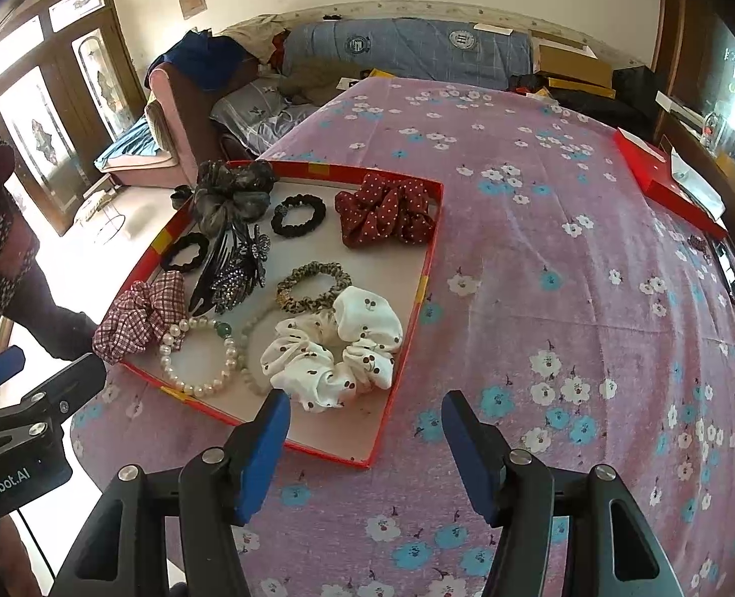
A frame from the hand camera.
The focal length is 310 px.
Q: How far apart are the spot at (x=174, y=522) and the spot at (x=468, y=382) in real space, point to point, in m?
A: 0.241 m.
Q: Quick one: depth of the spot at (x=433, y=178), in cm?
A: 34.6 cm.
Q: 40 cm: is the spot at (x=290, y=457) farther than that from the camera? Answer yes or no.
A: No.
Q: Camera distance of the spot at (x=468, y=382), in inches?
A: 8.1 in.
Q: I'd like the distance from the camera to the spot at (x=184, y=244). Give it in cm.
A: 28.9 cm.
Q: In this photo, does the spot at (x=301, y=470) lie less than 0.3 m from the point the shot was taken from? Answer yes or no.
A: Yes.
